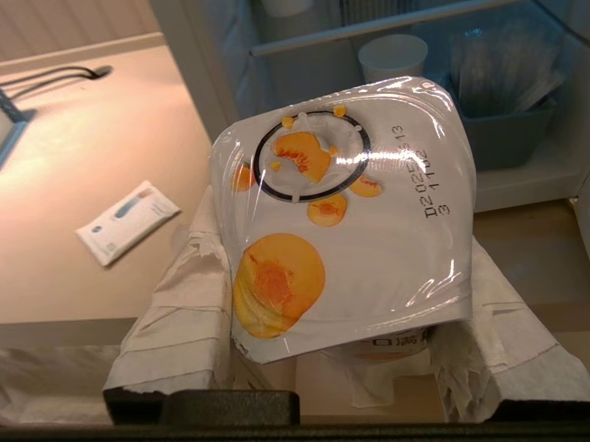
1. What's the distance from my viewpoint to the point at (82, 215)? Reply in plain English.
The point at (82, 215) sits about 23.0 inches away.
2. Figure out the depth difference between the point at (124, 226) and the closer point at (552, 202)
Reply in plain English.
Approximately 3.9 inches.
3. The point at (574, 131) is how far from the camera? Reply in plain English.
Roughly 15.2 inches from the viewpoint.
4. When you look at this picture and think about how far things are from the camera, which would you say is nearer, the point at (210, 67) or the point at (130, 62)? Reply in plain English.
The point at (210, 67) is nearer.
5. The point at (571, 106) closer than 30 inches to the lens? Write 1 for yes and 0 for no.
1
